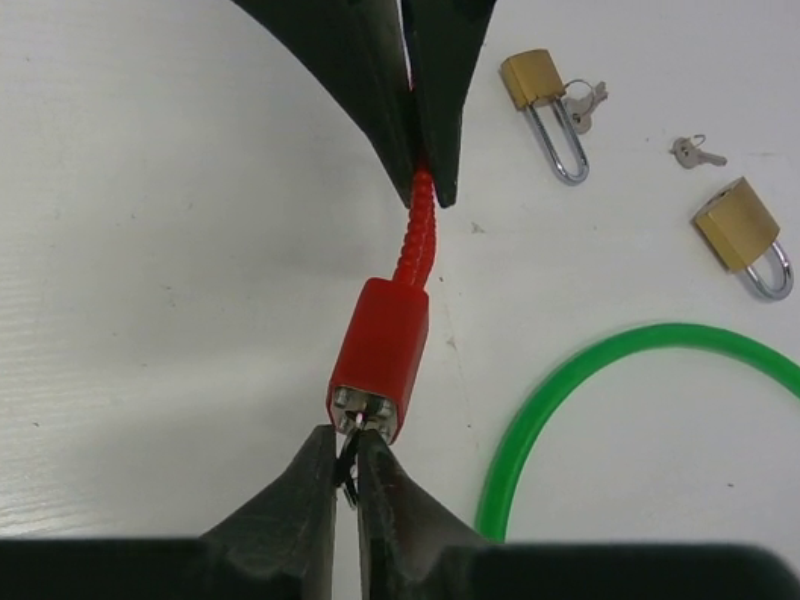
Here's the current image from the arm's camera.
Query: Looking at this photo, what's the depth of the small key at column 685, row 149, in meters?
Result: About 0.351 meters
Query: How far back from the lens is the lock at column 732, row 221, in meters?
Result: About 0.333 meters
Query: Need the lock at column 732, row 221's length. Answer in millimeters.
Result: About 73 millimeters
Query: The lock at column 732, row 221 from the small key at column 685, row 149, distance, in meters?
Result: About 0.054 meters
